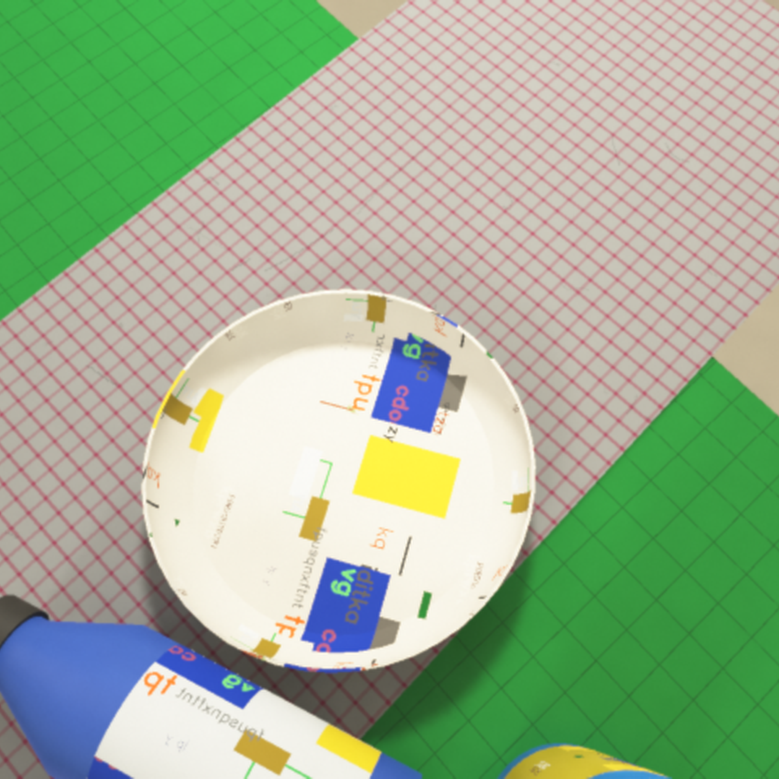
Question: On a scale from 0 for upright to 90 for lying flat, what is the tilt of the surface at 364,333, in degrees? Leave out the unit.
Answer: 50

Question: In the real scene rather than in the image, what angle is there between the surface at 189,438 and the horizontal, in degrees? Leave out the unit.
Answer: 44

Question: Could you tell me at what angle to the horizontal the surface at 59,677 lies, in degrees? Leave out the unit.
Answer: 25

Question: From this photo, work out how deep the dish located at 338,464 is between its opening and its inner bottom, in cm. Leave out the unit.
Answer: 2

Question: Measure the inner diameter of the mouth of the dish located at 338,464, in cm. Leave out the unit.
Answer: 15

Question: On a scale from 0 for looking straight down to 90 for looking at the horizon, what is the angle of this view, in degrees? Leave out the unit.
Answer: 21

